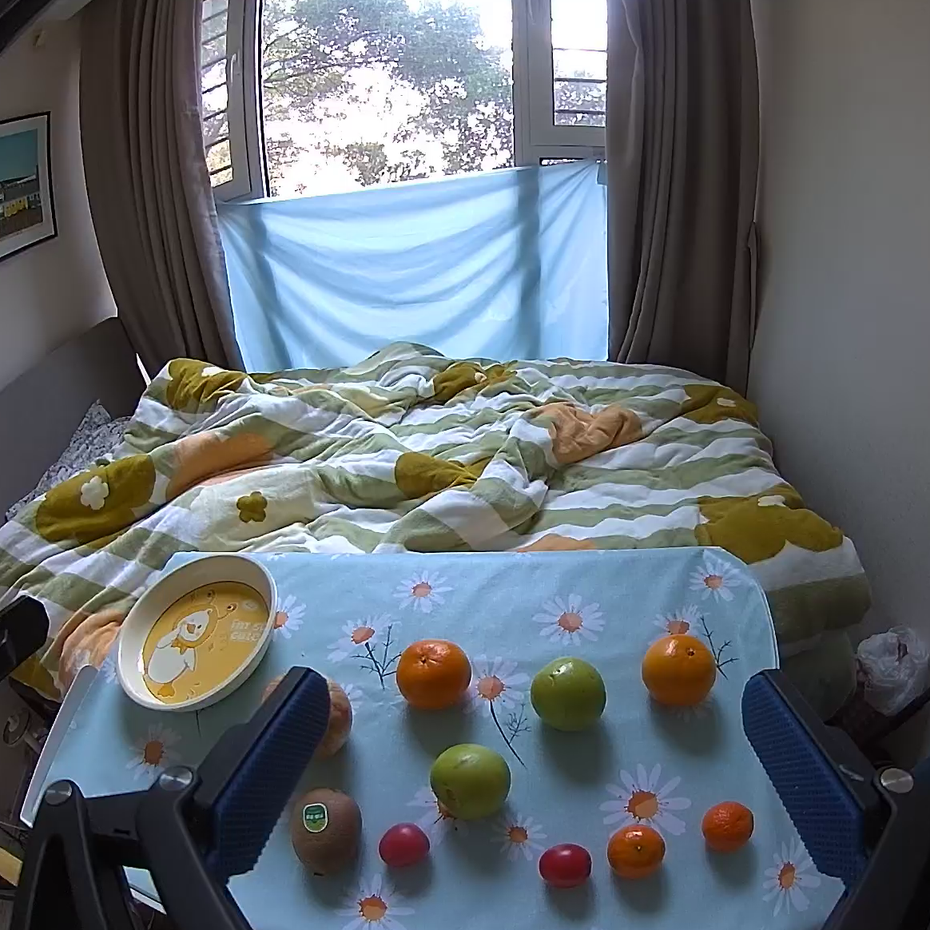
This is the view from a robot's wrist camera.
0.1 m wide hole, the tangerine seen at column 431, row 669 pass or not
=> yes
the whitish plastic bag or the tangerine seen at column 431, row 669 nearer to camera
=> the tangerine
